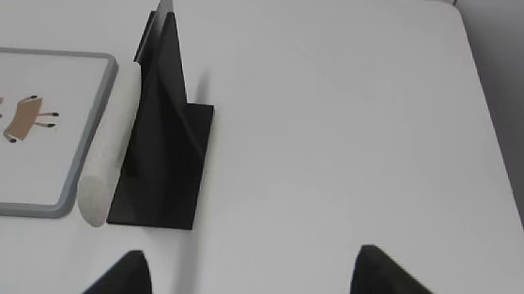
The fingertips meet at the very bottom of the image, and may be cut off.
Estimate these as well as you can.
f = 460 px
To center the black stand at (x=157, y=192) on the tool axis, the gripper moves 3.1in left and 3.7in down.
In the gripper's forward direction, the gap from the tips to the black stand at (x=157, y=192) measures 10.5in.
